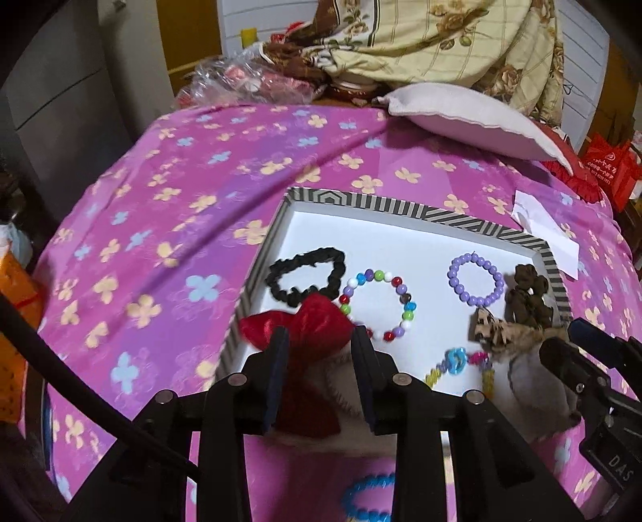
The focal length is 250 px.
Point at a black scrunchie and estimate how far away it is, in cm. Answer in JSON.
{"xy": [326, 254], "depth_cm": 22.9}
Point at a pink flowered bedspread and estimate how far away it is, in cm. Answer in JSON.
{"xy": [145, 267], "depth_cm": 22.7}
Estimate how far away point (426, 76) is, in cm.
50.5
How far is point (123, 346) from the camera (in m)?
0.18
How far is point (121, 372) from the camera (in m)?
0.17
